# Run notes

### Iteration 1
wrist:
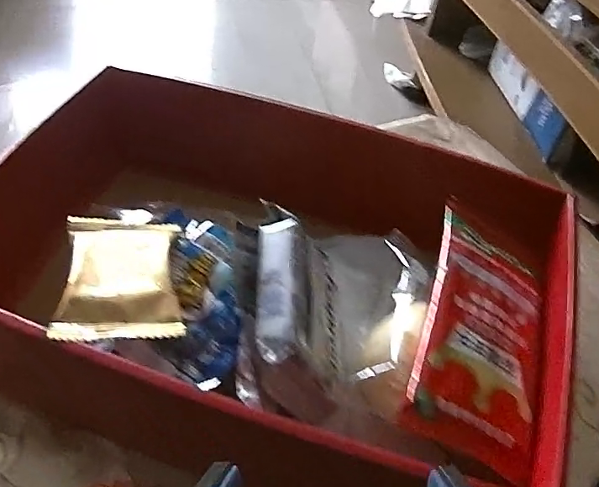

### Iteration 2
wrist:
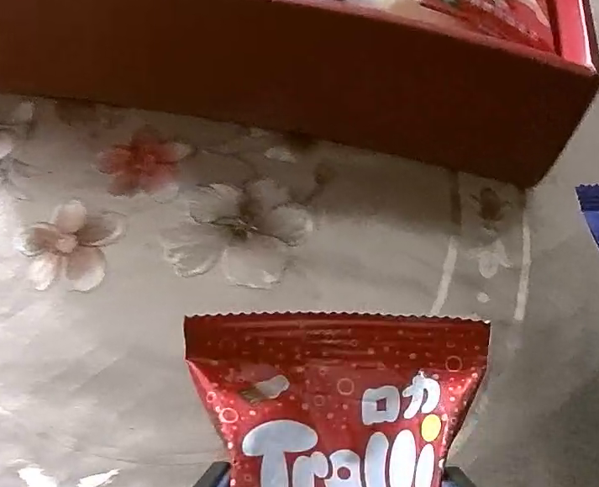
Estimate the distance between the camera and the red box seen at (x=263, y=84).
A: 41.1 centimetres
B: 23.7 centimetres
B: 23.7 centimetres
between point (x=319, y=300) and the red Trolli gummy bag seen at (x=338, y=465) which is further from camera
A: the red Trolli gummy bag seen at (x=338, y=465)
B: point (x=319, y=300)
B: point (x=319, y=300)
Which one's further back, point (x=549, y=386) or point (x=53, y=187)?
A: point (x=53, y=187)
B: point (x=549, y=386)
A: point (x=53, y=187)
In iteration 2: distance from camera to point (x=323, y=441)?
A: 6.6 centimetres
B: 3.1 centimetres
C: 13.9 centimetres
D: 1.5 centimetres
C: 13.9 centimetres
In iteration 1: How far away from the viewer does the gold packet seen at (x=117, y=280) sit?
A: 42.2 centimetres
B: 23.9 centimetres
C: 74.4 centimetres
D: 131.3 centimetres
B: 23.9 centimetres
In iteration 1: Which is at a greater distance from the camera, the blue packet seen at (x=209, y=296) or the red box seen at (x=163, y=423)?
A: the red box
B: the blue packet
B: the blue packet
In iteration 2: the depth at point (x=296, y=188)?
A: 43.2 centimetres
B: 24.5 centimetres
B: 24.5 centimetres
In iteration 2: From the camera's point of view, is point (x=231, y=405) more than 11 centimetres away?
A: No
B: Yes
B: Yes
